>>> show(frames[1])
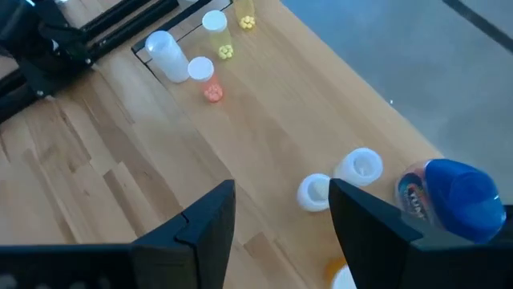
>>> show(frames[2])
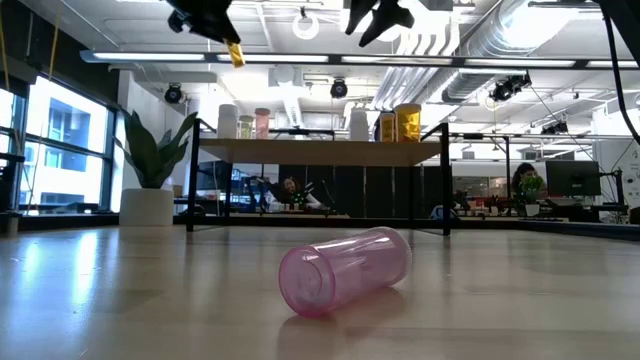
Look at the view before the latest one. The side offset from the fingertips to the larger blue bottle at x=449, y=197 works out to 13 cm right.
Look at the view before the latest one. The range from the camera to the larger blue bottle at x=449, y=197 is 19 cm.
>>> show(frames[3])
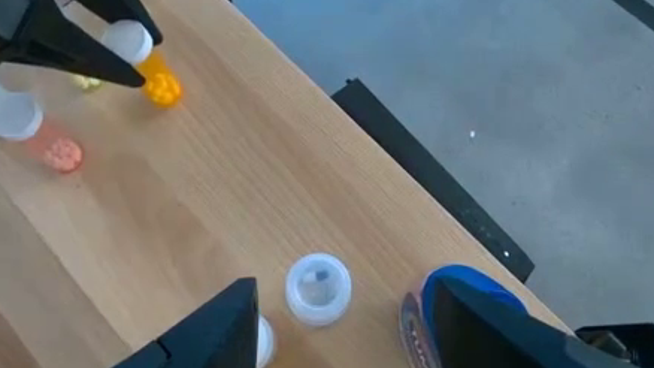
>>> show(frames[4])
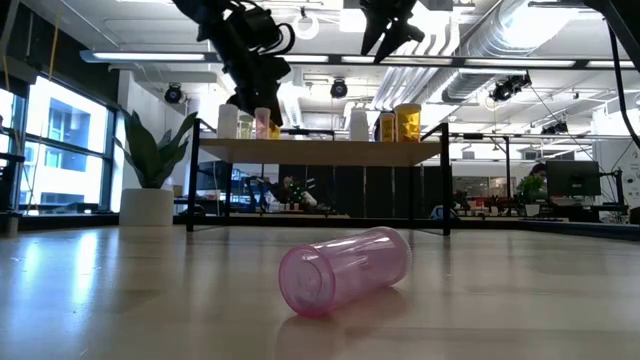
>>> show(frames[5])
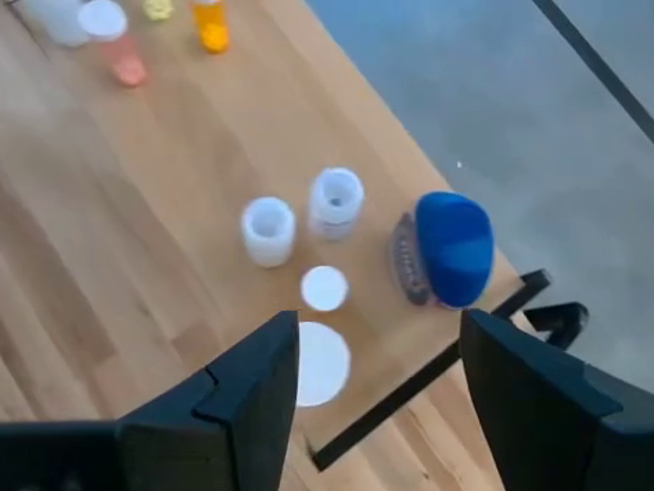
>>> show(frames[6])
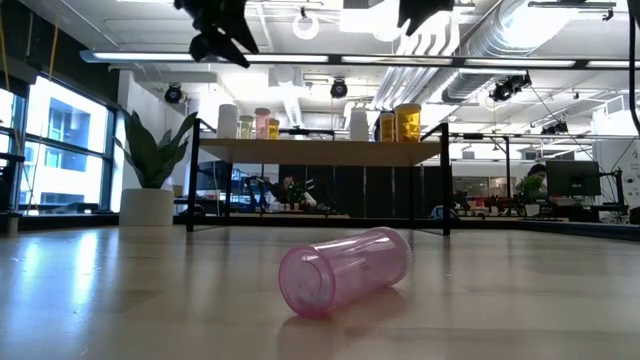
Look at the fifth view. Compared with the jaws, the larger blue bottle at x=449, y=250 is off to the right.
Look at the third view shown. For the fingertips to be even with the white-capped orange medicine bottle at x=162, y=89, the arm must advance 23 cm.
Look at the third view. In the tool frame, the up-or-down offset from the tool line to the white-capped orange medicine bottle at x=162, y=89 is 2 cm up.
